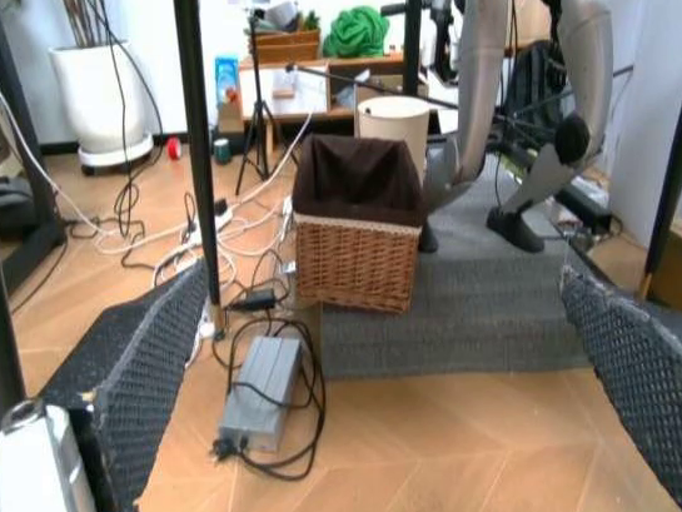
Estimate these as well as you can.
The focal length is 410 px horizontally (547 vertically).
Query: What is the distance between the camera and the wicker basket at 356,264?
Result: ~982 millimetres
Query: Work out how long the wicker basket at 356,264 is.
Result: ~286 millimetres
